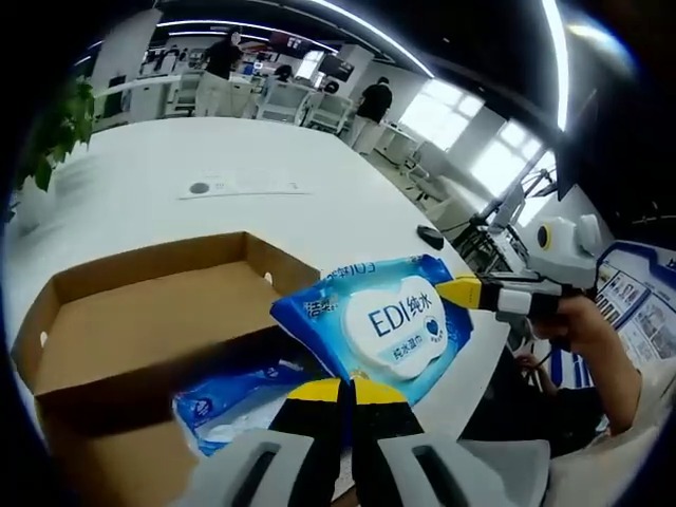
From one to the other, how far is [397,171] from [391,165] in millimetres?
285

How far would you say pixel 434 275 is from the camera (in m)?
0.210

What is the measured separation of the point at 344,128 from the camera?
2.891 metres

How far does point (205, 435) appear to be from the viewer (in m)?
0.108

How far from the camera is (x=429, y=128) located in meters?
3.711

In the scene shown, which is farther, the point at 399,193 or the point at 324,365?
the point at 399,193

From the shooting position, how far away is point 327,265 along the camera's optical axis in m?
0.364

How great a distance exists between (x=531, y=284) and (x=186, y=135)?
32.86 inches

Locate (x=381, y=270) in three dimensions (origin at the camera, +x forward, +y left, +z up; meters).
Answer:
(0.167, -0.025, 0.004)

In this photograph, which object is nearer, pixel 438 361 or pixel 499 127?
pixel 438 361

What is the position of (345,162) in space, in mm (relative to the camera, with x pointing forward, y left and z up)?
(750, 10, 423)

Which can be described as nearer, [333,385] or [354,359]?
[333,385]

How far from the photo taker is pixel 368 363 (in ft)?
0.410

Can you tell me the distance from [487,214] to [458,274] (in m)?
0.392

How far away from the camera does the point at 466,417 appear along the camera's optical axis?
0.936ft

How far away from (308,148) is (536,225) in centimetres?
395.3

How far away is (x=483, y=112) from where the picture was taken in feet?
9.397
